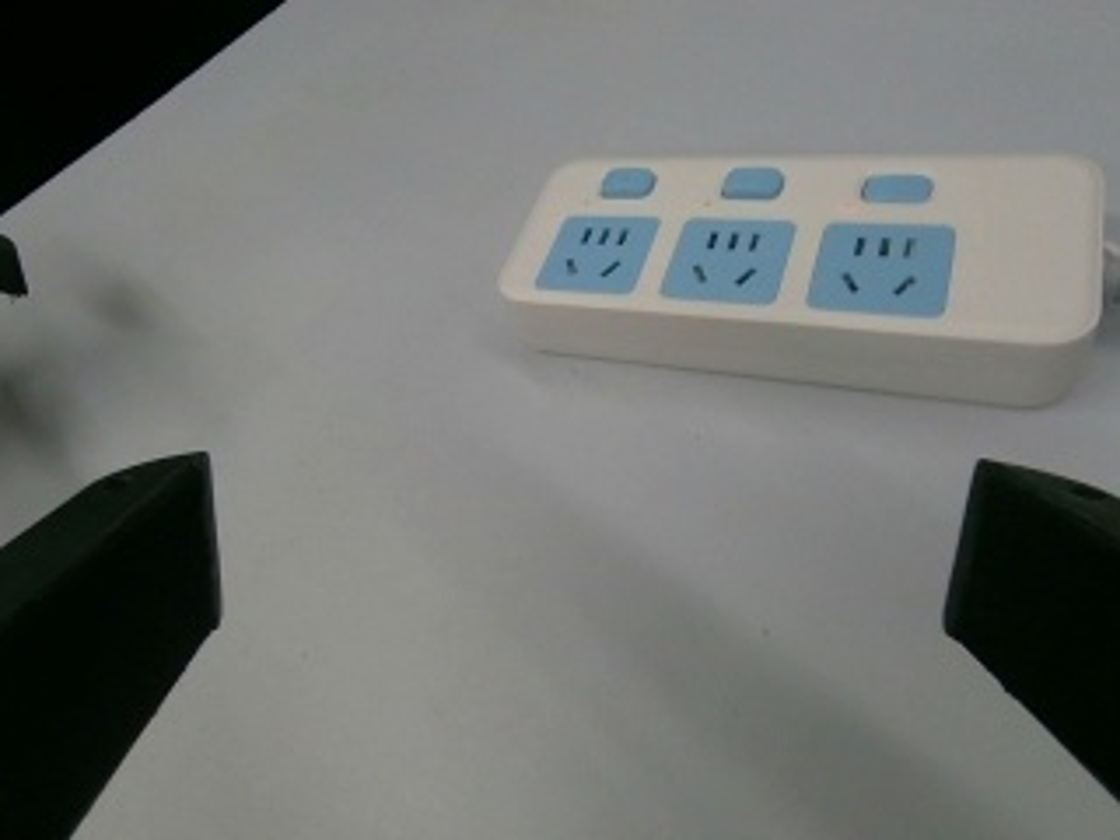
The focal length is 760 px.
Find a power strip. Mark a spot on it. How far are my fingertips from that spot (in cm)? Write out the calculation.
Where the fingertips would meet: pixel (563, 464), depth ≈ 11.2 cm
Power strip: pixel (894, 274), depth ≈ 20.5 cm
Ahead = object depth − fingertip depth = 20.5 − 11.2 = 9.3 cm
Right of the fingertips ≈ 9.7 cm
Down from the fingertips ≈ -4.6 cm
Total distance = √(ahead² + right² + down²) = √(9.3² + 9.7² + (-4.6)²) = 14.2 cm
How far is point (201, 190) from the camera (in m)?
0.418
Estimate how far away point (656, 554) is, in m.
0.213
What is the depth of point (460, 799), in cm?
19.4
